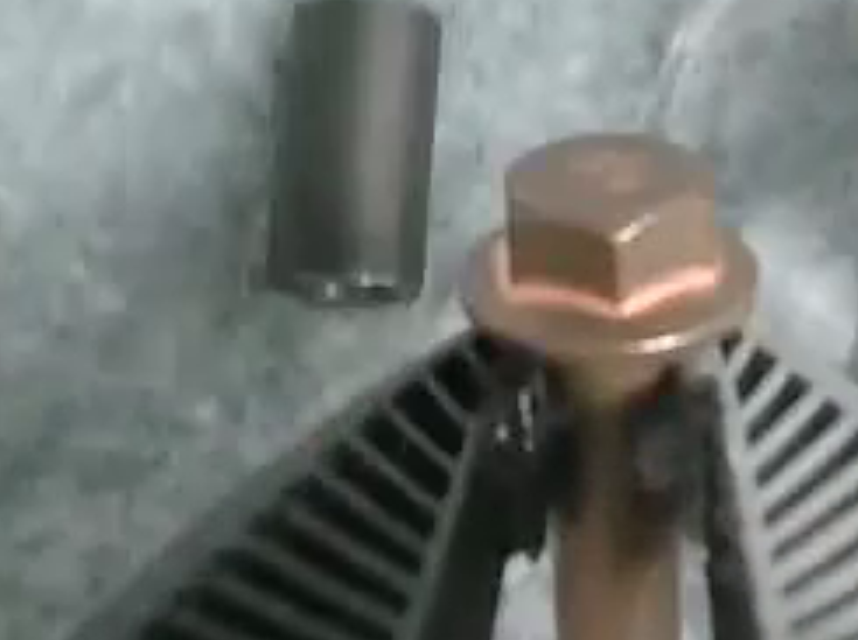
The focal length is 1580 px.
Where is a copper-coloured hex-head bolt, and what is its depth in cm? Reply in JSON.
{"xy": [614, 264], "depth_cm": 11.1}
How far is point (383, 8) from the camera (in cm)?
20.0
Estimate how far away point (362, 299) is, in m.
0.19
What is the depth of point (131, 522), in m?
0.19
